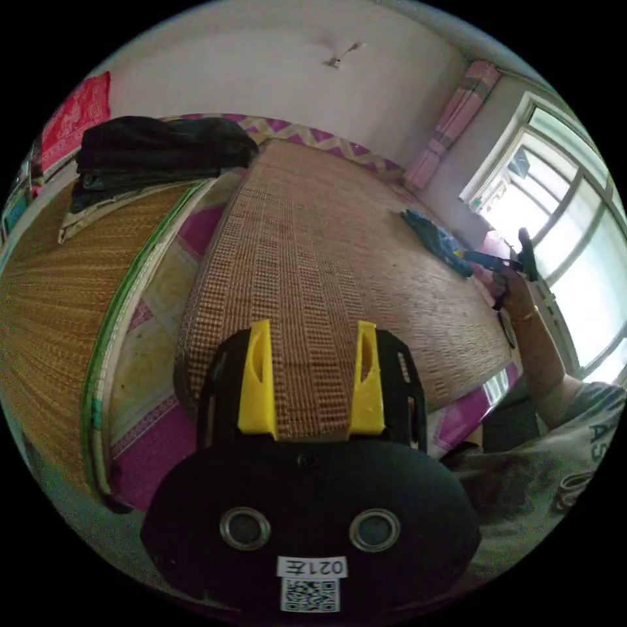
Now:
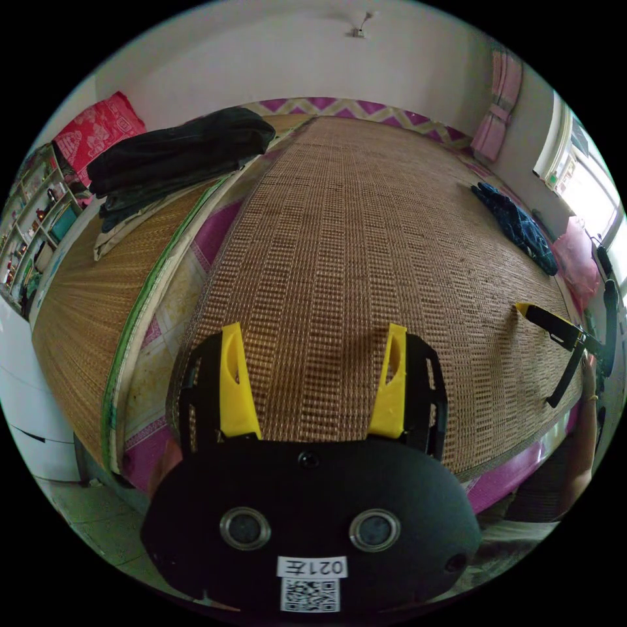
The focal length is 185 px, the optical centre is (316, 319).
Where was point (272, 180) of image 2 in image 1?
[248, 192]
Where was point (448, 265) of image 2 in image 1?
[385, 268]
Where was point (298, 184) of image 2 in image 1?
[269, 199]
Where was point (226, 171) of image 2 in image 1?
[206, 176]
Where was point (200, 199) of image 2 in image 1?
[184, 196]
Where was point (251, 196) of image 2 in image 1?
[232, 202]
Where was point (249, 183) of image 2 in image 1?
[224, 192]
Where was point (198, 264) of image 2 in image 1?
[187, 254]
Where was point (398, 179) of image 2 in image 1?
[344, 205]
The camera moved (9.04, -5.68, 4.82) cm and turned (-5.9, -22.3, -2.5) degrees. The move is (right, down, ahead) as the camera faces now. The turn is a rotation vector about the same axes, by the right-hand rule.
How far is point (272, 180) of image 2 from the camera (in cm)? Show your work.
Match in image 1: (248, 192)
Lens distortion: too large to triangulate
Depth ≈ 33.8 cm
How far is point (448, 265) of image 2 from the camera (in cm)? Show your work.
Match in image 1: (385, 268)
Lens distortion: too large to triangulate
Depth ≈ 25.5 cm
